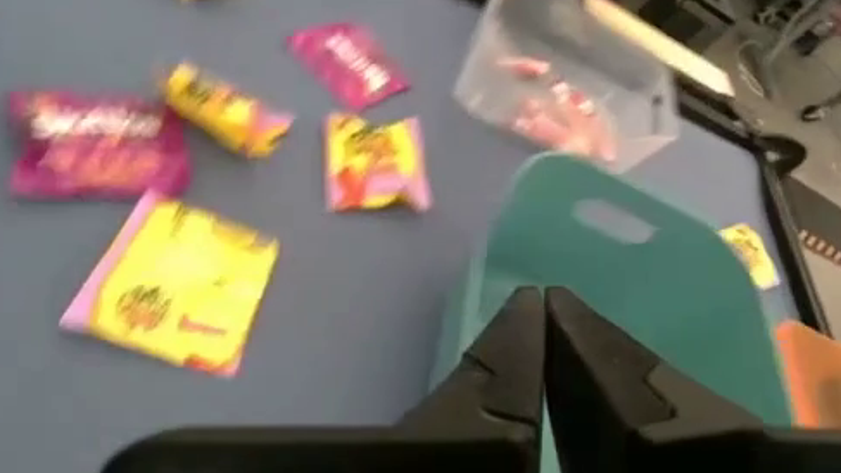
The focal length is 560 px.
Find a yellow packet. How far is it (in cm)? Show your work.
Position in the image: (170, 294)
Edges: (145, 353), (196, 210)
Size in the image = sqrt((196 - 145)^2 + (353 - 210)^2) = 152 px
Physical size: about 8.2 cm
Depth = focal length * physical size / size in the image = 560 * 8.2 / 152 = 30.2 cm
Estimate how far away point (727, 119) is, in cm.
73.3
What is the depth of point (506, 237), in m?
0.363
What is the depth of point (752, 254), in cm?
59.3
